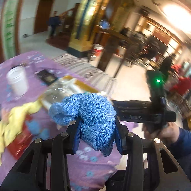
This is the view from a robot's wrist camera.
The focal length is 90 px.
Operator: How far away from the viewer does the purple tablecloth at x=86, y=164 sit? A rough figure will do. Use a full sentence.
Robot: Along the camera's viewing axis, the purple tablecloth at x=86, y=164 is 22 centimeters out.
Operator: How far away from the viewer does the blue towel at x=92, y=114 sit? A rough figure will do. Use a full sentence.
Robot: Along the camera's viewing axis, the blue towel at x=92, y=114 is 10 centimeters out.
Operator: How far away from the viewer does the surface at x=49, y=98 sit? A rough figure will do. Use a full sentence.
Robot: Along the camera's viewing axis, the surface at x=49, y=98 is 29 centimeters out.
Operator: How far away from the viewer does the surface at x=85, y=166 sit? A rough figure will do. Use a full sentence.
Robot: Along the camera's viewing axis, the surface at x=85, y=166 is 21 centimeters out.
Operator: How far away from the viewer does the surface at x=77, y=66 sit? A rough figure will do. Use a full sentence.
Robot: Along the camera's viewing axis, the surface at x=77, y=66 is 79 centimeters out.
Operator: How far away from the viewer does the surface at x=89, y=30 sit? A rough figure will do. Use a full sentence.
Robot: Along the camera's viewing axis, the surface at x=89, y=30 is 170 centimeters out.
